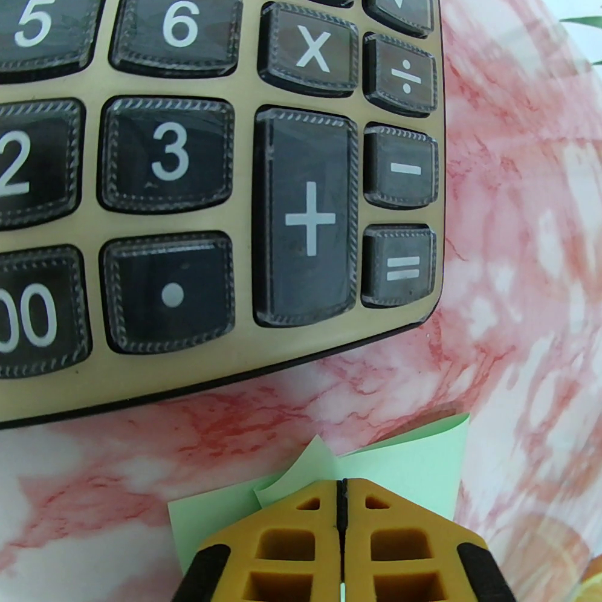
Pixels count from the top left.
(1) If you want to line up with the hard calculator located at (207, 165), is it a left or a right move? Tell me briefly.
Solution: The hard calculator located at (207, 165)? left.
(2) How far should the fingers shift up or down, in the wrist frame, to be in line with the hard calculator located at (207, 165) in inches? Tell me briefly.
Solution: Should be 2.9 in up.
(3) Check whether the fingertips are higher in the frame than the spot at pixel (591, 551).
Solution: Yes.
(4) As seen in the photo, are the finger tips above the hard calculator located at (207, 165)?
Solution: No.
